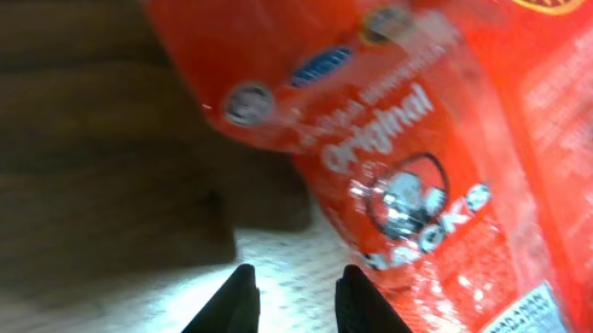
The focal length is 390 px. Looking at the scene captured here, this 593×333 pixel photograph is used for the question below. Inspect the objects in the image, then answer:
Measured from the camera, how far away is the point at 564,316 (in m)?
0.123

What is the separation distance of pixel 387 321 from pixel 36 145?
7.8 centimetres

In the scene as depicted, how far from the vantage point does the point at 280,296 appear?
11.3 cm

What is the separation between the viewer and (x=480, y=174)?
10.1cm

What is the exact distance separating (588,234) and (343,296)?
88 millimetres

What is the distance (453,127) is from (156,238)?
7.7 centimetres

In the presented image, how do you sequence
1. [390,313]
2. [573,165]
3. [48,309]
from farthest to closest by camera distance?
[573,165] → [48,309] → [390,313]

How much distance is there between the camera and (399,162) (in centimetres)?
9.2

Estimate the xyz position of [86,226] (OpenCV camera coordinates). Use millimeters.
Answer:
(-48, 14, 90)

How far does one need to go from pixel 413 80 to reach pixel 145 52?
60 mm

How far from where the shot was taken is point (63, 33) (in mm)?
79

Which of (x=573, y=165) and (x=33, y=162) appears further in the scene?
(x=573, y=165)

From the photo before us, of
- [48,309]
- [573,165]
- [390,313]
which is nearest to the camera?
[390,313]

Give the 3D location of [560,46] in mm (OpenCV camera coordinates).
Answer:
(72, -33, 105)

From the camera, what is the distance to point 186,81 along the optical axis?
88 mm

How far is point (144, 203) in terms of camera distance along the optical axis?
3.67 inches

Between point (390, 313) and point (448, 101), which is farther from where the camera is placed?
point (448, 101)

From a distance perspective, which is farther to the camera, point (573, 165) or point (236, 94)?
point (573, 165)

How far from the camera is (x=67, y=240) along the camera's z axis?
0.294ft

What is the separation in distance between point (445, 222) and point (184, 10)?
0.080 metres

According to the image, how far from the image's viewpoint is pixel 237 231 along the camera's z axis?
0.338 ft

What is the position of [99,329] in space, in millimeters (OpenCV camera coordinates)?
(-49, 40, 98)

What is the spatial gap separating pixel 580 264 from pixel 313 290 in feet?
0.272
